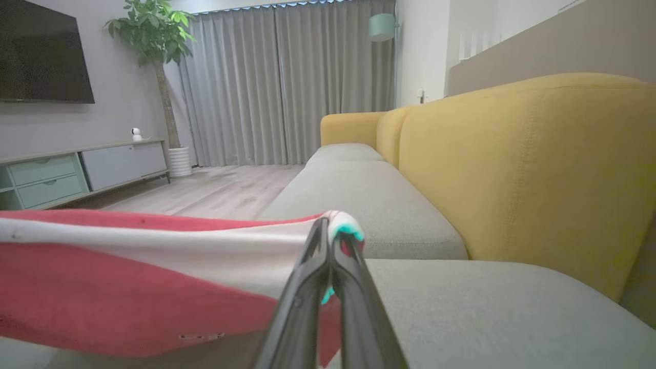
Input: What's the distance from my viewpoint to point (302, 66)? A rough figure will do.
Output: about 345 cm
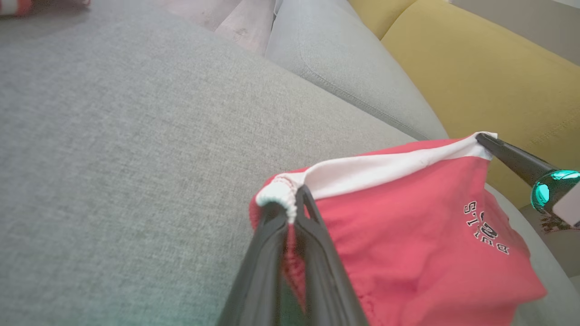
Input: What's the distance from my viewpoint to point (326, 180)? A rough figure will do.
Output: about 13 cm
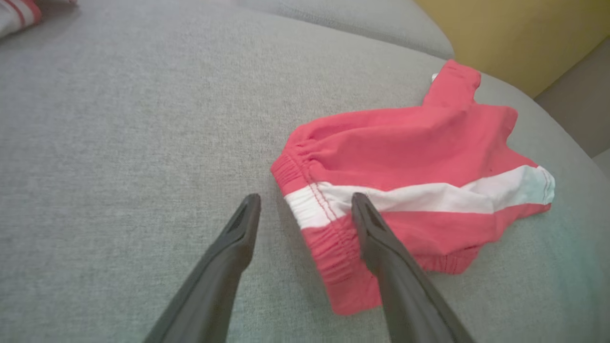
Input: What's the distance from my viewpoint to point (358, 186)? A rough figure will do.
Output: about 12 cm
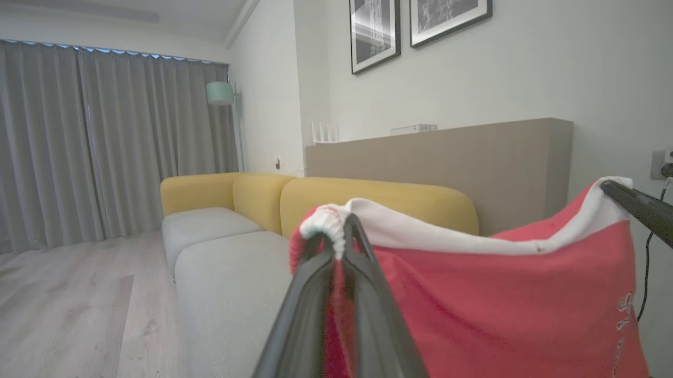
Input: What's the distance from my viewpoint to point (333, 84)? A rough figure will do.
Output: about 201 cm
